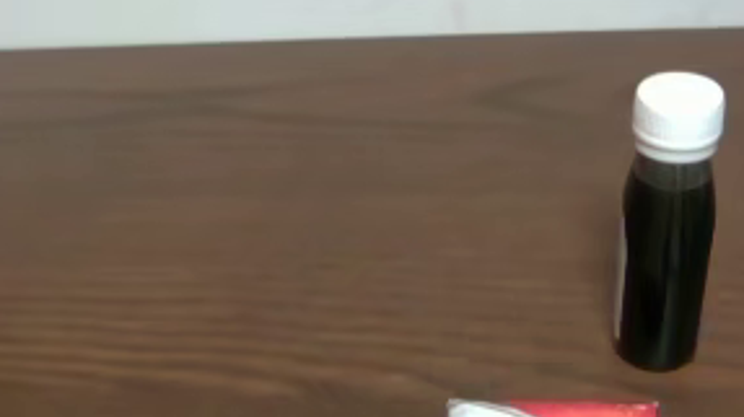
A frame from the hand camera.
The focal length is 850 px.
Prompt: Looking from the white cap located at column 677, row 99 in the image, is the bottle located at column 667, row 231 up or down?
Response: down

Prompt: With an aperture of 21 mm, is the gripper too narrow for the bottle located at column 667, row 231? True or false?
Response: true

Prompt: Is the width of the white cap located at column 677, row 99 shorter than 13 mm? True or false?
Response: false

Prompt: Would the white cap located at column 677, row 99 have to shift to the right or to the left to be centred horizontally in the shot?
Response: left

